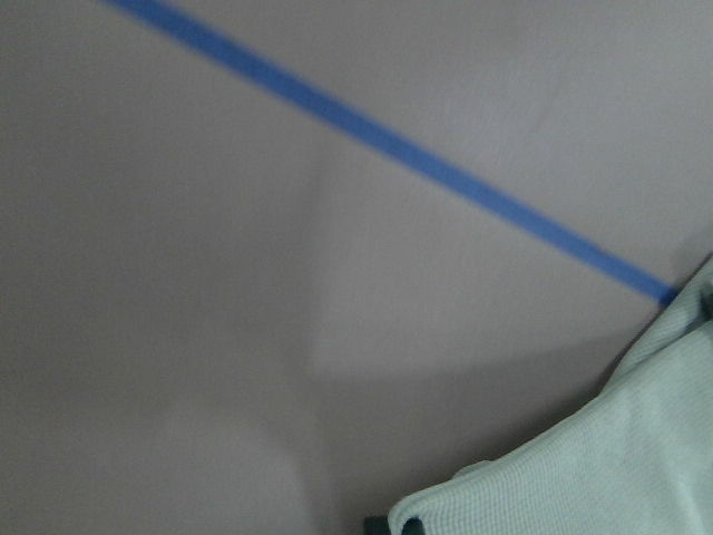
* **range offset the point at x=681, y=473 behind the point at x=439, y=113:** 32 mm
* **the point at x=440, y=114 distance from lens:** 213 mm
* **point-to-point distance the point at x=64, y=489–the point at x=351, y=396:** 101 mm
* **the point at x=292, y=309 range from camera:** 193 mm
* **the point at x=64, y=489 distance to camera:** 169 mm
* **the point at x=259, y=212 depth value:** 190 mm
